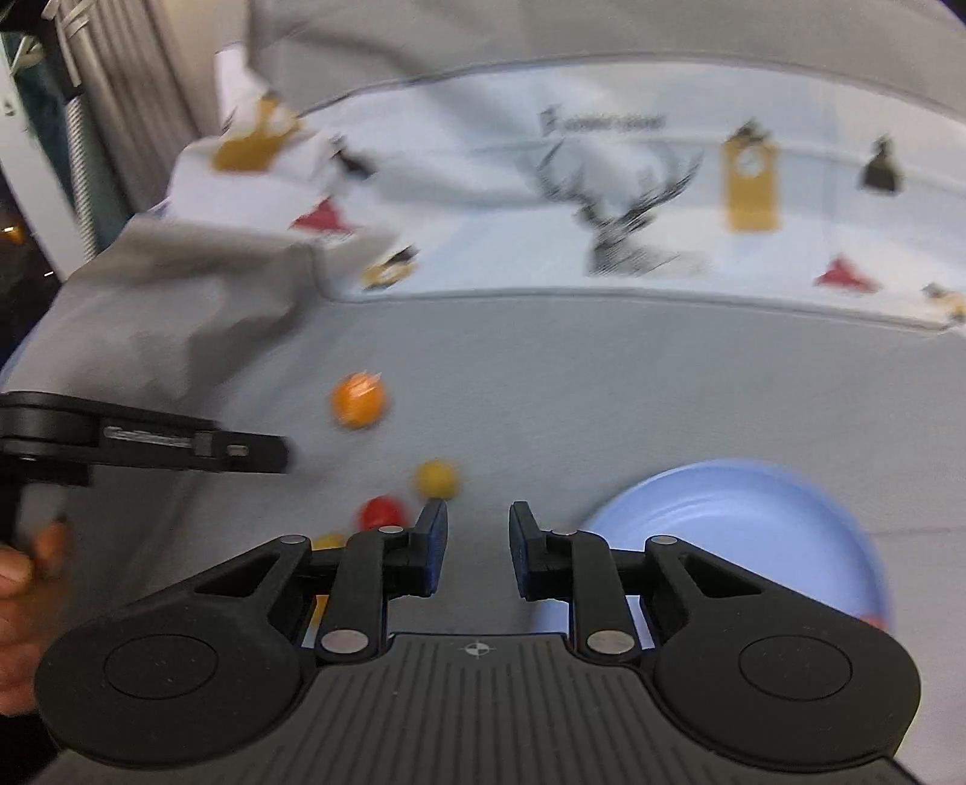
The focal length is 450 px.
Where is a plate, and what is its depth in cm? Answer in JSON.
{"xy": [743, 514], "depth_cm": 22.9}
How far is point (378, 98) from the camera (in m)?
0.414
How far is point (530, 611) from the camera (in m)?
0.231
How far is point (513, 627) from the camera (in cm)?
22.6
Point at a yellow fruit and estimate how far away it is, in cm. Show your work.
Position in the image: (435, 477)
Opposite edges: (414, 477), (460, 481)
Apparent size = sqrt((460 - 414)^2 + (481 - 477)^2) = 46 px
Real size: about 2.9 cm
Distance from the camera = focal length * real size / apparent size = 450 * 2.9 / 46 = 28.4 cm
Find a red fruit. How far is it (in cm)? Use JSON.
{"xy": [381, 512], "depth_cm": 26.0}
